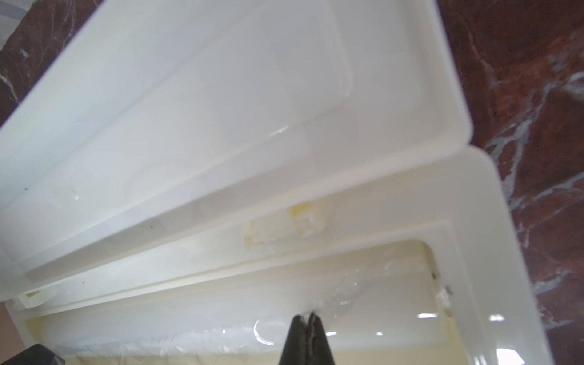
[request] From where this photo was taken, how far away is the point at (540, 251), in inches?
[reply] Approx. 4.6 inches
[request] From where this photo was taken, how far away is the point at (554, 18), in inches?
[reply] Approx. 3.9 inches
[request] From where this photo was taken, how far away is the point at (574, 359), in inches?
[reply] Approx. 4.7 inches
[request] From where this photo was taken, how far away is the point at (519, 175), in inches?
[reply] Approx. 4.5 inches
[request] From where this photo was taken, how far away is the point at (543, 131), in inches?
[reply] Approx. 4.2 inches
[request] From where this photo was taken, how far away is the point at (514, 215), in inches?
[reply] Approx. 4.7 inches
